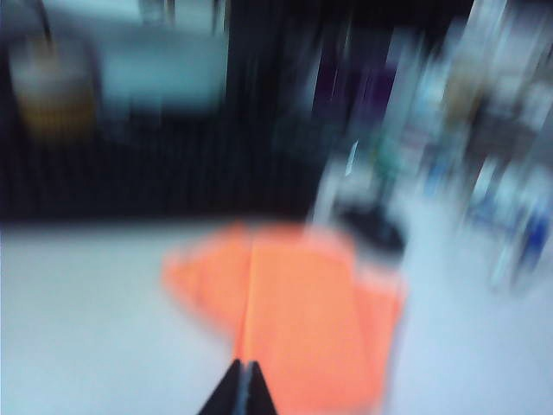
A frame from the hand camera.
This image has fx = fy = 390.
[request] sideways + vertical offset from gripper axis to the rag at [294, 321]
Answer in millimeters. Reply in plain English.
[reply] Go 16 mm right and 158 mm down.
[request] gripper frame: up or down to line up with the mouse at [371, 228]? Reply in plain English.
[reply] Go down.
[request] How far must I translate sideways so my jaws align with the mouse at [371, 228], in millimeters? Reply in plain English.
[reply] 106 mm right.
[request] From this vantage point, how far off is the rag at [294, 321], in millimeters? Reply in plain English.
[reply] 323 mm or so.
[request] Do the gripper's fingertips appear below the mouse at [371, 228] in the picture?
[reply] Yes.
